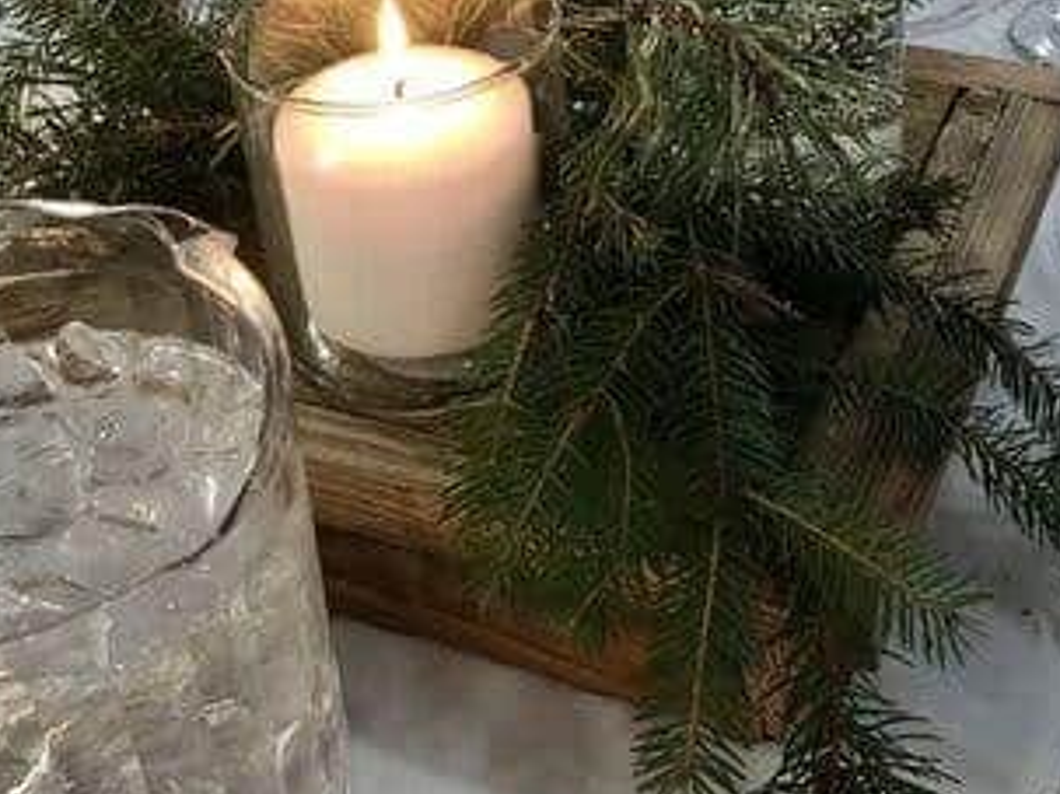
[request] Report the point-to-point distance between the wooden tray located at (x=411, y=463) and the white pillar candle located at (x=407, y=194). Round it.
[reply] Roughly 0.08 meters.
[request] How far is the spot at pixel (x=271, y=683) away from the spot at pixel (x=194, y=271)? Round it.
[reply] Roughly 0.11 meters.
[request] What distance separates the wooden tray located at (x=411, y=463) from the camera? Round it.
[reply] Roughly 0.86 meters.
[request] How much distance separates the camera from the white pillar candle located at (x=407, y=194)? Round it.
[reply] Roughly 0.84 meters.
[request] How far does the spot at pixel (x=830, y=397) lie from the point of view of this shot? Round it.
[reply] Roughly 0.88 meters.
